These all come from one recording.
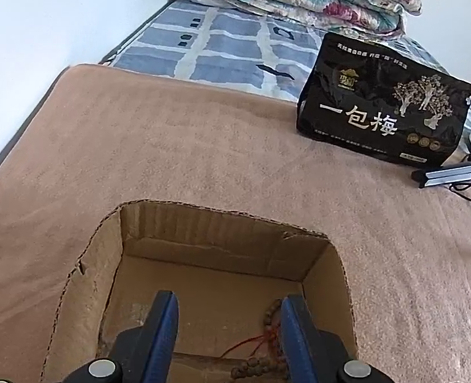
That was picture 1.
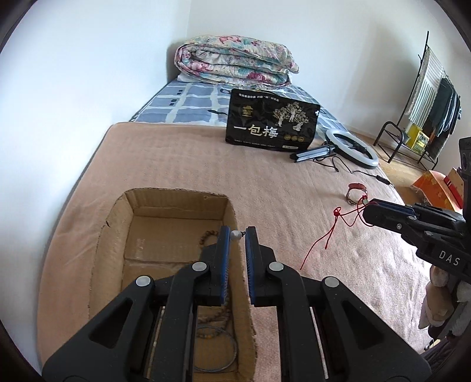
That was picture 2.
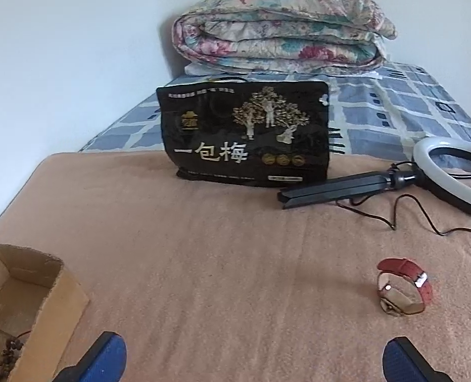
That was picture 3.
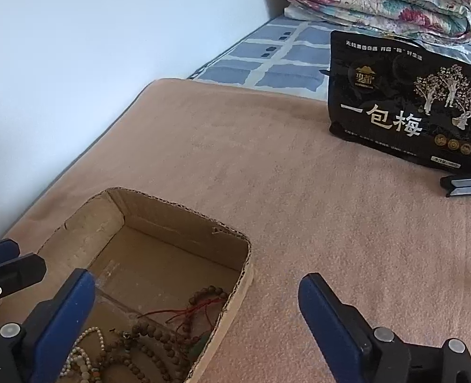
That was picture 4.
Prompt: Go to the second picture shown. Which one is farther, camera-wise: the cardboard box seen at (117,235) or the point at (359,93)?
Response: The point at (359,93).

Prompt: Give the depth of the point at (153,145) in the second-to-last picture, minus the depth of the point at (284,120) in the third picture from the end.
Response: 19.9cm.

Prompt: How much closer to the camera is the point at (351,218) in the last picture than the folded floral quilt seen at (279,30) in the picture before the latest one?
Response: 64.2cm.

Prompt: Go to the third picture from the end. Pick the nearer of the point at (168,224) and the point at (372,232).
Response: The point at (168,224).

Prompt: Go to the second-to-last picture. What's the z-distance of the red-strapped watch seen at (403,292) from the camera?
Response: Around 27.7cm.

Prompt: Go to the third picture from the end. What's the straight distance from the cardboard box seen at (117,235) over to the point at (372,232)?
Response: Around 50.4cm.

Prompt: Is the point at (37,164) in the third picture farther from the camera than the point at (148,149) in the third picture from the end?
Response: Yes.

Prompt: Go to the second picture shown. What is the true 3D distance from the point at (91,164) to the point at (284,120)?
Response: Around 49.1cm.

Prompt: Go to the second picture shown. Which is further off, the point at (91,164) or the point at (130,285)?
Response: The point at (91,164).

